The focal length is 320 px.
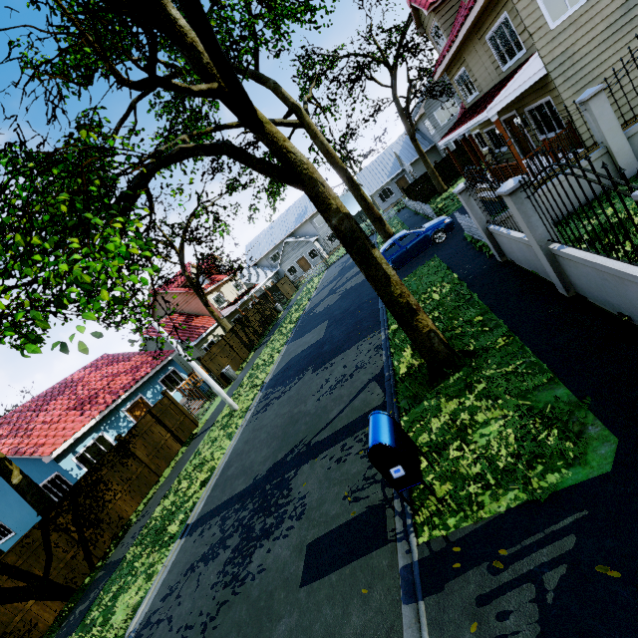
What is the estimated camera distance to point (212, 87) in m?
5.70

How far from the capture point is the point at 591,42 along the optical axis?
9.78 metres

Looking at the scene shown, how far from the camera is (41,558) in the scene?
986 centimetres

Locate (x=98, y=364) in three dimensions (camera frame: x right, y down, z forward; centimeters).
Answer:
(-1633, 335, 2359)

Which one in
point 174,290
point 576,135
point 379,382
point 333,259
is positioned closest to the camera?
point 379,382

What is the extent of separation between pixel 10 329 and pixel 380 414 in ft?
17.9

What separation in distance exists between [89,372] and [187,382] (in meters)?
7.25

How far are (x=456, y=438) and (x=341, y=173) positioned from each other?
19393mm

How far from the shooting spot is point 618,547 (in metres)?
2.97

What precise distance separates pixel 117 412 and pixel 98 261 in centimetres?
1861

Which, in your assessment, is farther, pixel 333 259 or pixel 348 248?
pixel 333 259

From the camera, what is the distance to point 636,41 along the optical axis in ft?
31.6

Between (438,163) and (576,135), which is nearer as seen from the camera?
(576,135)

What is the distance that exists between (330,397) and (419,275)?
6540mm

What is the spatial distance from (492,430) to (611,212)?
20.6 feet

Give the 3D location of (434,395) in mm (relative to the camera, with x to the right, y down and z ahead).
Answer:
(2356, 1560, 6527)

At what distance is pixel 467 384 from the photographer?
6055mm

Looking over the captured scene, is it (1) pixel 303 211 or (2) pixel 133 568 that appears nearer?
(2) pixel 133 568

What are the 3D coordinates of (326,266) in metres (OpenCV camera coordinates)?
(0.91, -6.35, 38.72)

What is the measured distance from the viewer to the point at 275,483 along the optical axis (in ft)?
25.8

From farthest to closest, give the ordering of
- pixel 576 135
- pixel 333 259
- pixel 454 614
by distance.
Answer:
pixel 333 259, pixel 576 135, pixel 454 614

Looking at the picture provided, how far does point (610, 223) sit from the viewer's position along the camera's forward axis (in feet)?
12.5

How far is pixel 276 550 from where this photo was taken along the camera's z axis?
6.00 metres
